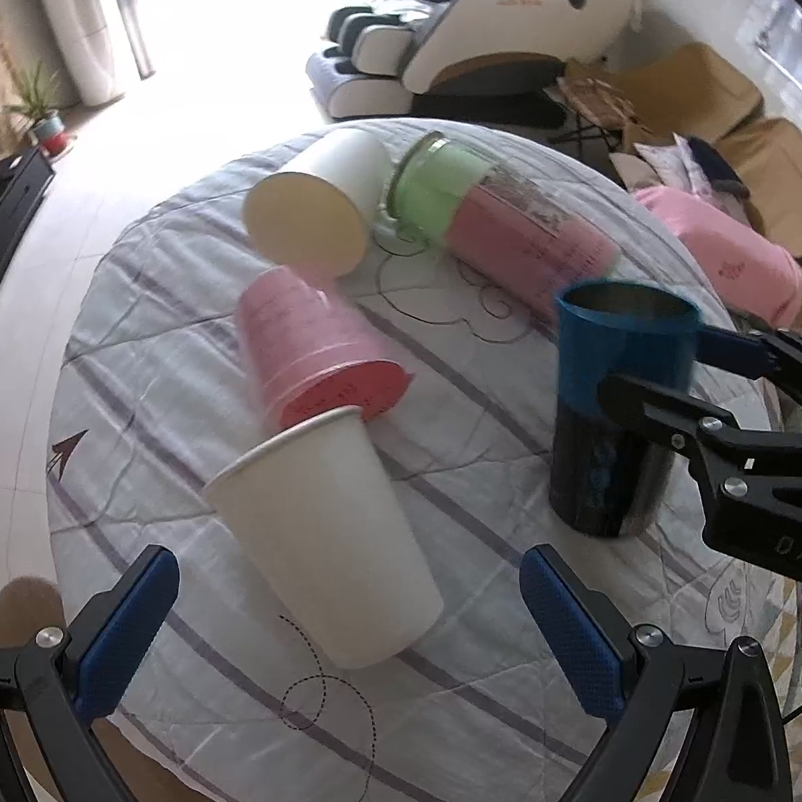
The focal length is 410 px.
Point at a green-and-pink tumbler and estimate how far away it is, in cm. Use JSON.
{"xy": [489, 210], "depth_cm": 18.8}
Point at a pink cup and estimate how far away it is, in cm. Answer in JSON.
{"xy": [308, 342], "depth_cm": 15.7}
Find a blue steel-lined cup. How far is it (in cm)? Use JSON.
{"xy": [593, 368], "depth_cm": 12.8}
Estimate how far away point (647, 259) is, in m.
0.250
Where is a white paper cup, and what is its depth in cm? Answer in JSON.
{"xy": [328, 524], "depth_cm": 13.3}
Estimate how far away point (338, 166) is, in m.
0.178
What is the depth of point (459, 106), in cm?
125.7
